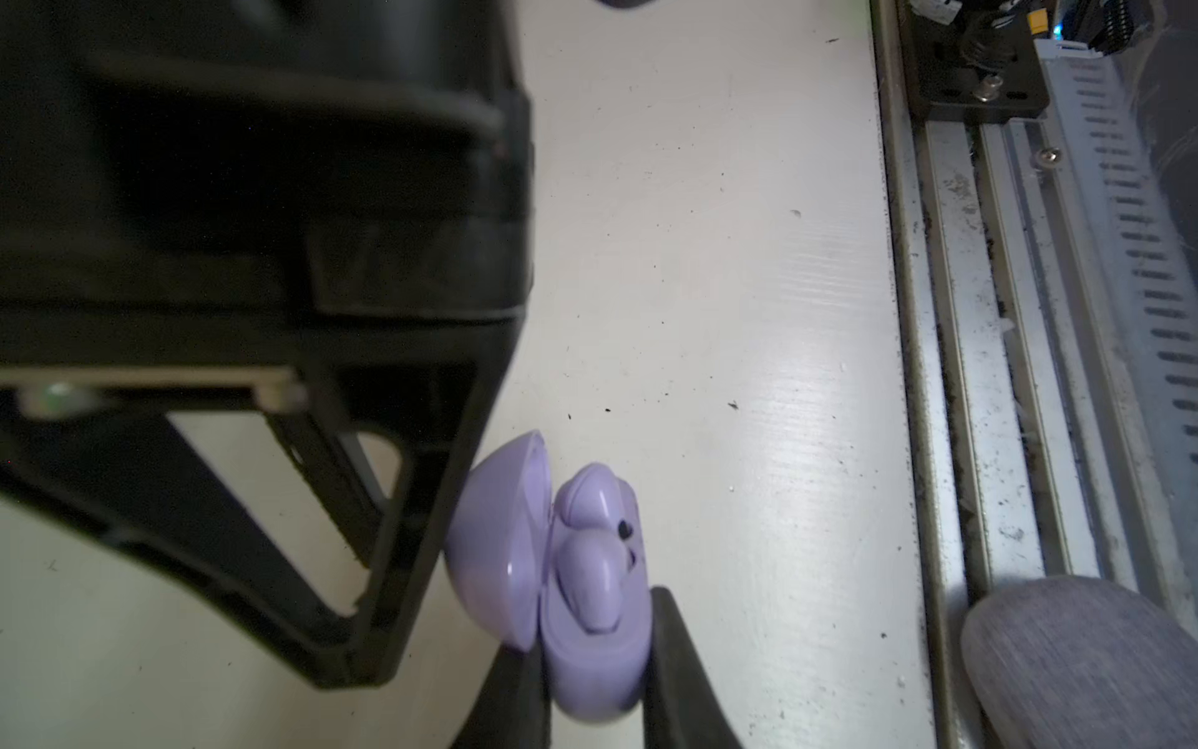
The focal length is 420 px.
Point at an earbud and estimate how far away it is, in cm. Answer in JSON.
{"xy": [593, 560], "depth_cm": 7.5}
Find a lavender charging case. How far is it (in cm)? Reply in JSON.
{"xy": [509, 532], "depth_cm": 7.7}
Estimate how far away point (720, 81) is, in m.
0.280
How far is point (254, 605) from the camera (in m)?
0.067
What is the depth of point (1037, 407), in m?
0.190
